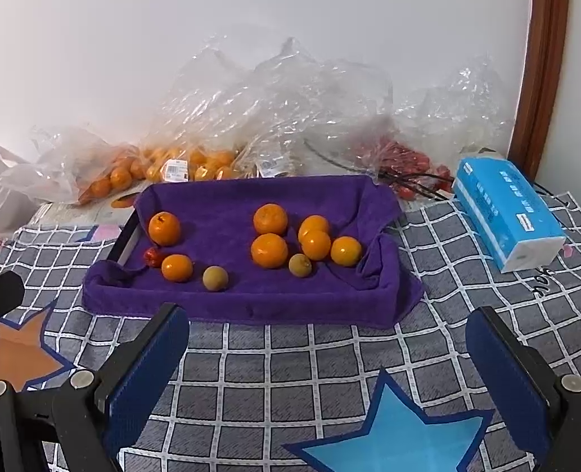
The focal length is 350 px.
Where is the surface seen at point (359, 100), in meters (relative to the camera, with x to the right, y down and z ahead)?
(0.080, -0.161, 0.387)

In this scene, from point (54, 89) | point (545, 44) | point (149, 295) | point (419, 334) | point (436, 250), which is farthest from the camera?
point (54, 89)

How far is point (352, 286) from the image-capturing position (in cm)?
35.4

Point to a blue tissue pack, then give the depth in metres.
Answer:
(509, 211), 0.330 metres

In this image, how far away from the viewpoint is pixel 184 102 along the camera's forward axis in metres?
0.494

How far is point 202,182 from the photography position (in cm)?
48.4

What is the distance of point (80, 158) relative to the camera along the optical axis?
454 millimetres

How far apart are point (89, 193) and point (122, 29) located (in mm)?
288

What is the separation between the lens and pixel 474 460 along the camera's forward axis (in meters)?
0.202

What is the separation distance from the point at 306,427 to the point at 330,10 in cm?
55.1

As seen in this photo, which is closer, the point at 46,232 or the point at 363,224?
the point at 363,224

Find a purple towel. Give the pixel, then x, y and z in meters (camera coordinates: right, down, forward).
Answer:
(219,196), at (-0.100, -0.054, 0.481)

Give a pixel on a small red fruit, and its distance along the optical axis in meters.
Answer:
[153,256], 0.394 meters

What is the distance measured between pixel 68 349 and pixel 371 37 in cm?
60.7

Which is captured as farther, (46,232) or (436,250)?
(46,232)

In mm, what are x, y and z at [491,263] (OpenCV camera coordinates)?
(229, 35, 349)

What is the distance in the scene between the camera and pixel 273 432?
0.252 metres

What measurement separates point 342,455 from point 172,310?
20.6cm

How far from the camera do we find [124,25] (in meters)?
0.465

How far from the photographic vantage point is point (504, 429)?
212 millimetres
